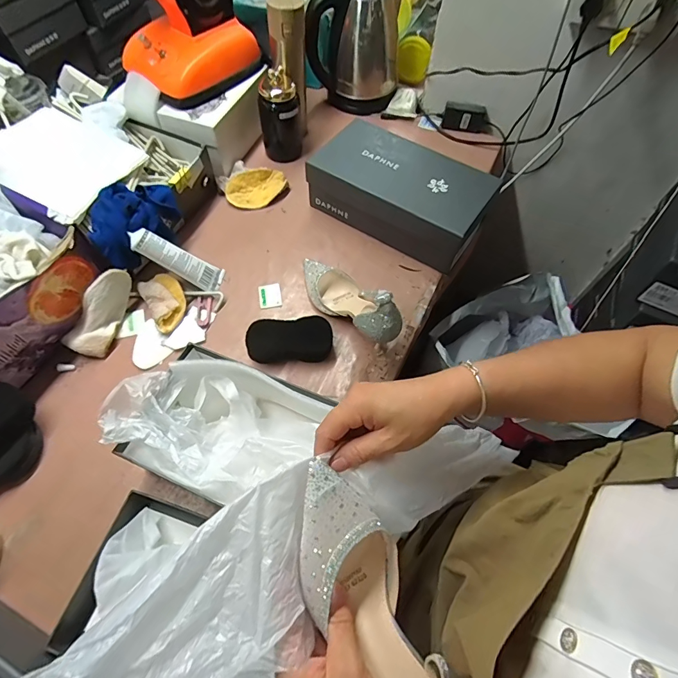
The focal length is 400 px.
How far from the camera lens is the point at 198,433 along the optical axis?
0.495 metres

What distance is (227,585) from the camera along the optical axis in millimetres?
286

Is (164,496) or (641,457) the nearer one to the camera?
(641,457)

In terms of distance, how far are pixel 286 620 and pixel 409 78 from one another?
41.01 inches

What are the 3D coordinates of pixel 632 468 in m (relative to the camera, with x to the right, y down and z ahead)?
(0.179, 0.079, 0.244)

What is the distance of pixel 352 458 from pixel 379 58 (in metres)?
0.852

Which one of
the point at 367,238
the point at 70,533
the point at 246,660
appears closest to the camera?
the point at 246,660

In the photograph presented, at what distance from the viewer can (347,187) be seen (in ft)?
2.172

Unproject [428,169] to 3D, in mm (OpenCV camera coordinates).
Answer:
(149, -282, 663)

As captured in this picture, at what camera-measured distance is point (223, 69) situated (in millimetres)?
776

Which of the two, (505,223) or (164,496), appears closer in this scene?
(164,496)

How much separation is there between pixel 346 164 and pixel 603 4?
0.446 metres

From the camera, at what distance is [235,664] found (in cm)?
26.3

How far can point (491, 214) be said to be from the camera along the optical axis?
1000mm

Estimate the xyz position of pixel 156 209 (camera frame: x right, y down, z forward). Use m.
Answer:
(-0.286, -0.203, 0.629)

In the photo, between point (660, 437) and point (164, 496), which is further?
point (164, 496)

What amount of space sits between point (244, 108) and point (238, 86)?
3.6 cm

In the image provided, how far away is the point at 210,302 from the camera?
0.652m

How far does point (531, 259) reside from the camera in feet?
3.526

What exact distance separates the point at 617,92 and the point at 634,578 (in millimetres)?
835

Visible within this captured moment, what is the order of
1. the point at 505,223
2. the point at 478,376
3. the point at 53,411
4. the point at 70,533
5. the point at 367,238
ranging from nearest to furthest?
the point at 478,376, the point at 70,533, the point at 53,411, the point at 367,238, the point at 505,223

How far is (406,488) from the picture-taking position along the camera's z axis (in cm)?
35.8

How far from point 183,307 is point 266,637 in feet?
1.560
